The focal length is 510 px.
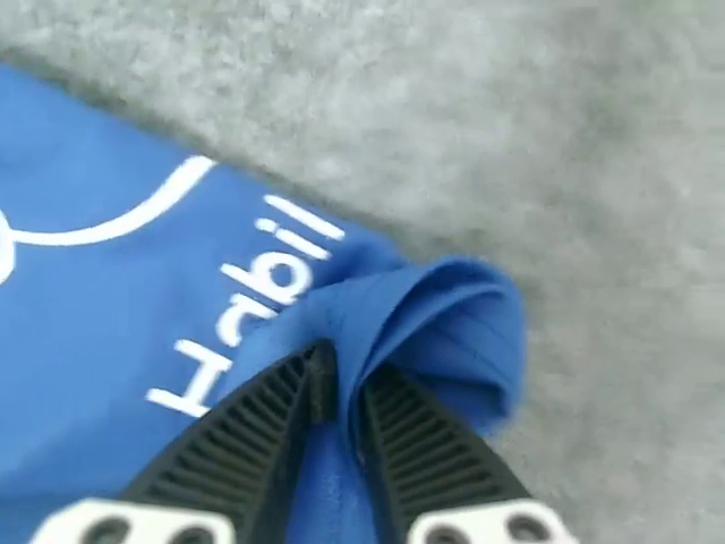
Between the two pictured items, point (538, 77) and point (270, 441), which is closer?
point (270, 441)

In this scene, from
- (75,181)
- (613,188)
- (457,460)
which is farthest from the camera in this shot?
(613,188)

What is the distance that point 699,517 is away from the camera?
162 millimetres

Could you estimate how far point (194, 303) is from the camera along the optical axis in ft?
0.405

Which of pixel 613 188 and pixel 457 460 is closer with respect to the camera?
pixel 457 460

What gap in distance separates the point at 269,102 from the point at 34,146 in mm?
55

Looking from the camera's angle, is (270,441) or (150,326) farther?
(150,326)

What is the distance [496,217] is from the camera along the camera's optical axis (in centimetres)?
14.0

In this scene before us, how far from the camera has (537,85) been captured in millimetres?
136

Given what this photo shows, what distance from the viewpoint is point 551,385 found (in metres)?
0.149

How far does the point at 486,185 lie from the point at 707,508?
126 millimetres

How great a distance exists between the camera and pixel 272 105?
0.128 m

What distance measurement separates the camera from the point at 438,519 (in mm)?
74

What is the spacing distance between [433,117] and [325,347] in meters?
0.065

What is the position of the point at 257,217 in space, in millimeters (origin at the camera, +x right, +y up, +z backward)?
(-29, 14, -126)

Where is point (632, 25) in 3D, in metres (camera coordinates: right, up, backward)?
(0.069, 0.066, -0.136)

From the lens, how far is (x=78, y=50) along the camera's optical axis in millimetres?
120

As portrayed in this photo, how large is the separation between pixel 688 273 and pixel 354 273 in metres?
0.098

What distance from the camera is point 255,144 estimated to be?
12.9 cm

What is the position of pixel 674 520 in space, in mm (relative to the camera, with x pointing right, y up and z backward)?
(95, -78, -160)

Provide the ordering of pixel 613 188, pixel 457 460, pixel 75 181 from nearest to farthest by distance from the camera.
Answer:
pixel 457 460 → pixel 75 181 → pixel 613 188

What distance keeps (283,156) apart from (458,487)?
8.7 cm

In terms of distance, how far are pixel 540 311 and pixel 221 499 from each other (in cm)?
9.9
